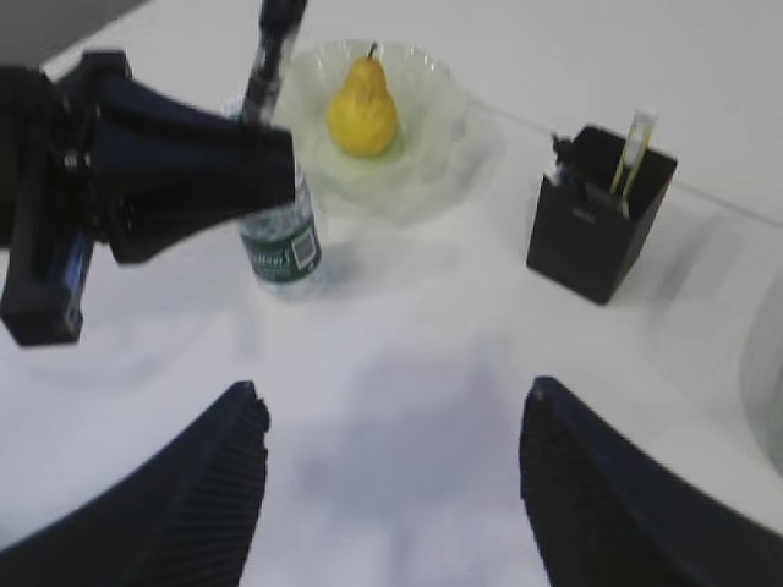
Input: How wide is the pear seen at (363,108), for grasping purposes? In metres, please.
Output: I'd put it at 0.068 m.
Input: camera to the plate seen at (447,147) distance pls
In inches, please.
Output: Approximately 24.6 in.
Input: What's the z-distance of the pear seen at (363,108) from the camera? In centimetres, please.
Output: Around 58.2 cm.
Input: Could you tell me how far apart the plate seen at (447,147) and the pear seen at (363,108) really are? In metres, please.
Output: It's about 0.099 m.
